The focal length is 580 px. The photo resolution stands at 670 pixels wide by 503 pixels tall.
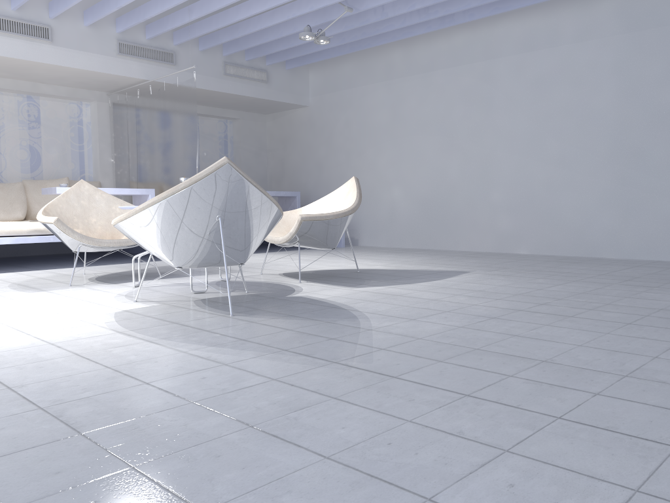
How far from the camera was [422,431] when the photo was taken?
1.31 meters

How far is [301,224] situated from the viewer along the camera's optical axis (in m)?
3.88

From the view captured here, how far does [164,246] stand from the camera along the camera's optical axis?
9.48 feet

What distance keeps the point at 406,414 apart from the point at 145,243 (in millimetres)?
1930

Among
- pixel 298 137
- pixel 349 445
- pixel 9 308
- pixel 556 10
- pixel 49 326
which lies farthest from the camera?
pixel 298 137

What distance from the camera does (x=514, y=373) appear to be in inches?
69.4

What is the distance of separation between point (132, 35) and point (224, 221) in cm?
459

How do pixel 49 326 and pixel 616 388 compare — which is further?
pixel 49 326

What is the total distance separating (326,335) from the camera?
233cm

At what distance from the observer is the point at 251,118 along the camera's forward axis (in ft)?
29.4

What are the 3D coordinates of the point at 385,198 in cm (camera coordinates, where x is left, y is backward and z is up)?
(-66, -757, 69)

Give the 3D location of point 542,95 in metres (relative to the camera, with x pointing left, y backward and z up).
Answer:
(-2.16, -6.03, 1.62)

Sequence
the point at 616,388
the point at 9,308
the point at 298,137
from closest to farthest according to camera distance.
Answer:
1. the point at 616,388
2. the point at 9,308
3. the point at 298,137

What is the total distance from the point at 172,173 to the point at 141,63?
4.47 feet

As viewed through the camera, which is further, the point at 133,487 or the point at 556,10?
the point at 556,10

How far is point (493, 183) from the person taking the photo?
6481mm

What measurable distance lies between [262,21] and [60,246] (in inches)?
141

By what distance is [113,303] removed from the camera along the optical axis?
318cm

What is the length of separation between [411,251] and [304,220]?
317 cm

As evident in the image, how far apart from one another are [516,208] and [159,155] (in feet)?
13.2

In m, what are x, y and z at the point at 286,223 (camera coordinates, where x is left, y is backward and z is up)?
(0.38, -4.63, 0.22)

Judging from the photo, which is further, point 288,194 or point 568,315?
point 288,194

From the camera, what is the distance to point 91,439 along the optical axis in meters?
1.29
